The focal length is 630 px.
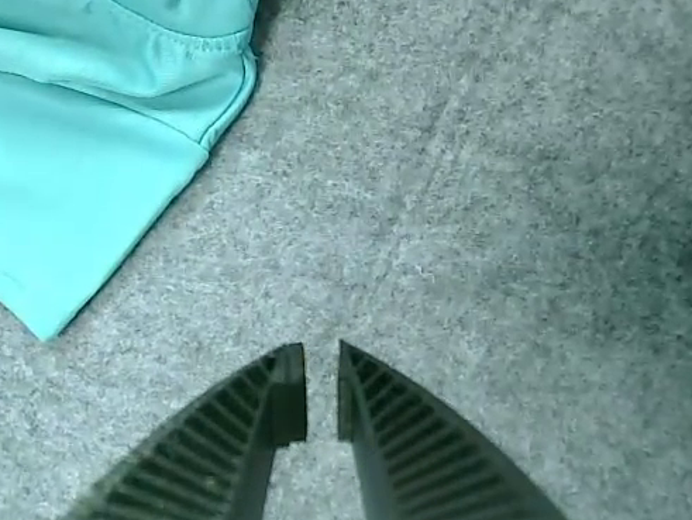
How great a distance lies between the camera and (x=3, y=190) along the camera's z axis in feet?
0.83

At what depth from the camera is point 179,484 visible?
0.09 metres

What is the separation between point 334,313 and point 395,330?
2.4cm

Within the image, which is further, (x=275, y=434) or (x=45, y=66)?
(x=45, y=66)

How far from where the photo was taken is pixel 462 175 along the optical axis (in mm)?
236

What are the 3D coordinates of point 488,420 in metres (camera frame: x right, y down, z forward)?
(0.052, 0.059, 0.236)

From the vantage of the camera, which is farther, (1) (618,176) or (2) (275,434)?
(1) (618,176)

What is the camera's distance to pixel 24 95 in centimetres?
24.7

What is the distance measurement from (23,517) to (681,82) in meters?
0.31

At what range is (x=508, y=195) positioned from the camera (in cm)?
23.4

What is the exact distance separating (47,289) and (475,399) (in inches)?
6.82

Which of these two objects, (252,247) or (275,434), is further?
(252,247)

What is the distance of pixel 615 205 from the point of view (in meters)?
0.23

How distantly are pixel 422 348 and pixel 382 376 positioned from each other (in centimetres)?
12.0

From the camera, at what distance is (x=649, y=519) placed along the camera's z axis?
22.9cm

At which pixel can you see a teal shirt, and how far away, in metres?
(48, 96), 0.247 metres

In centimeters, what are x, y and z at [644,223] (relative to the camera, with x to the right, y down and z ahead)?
(10.7, -1.3, 22.8)

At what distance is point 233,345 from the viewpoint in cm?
25.1
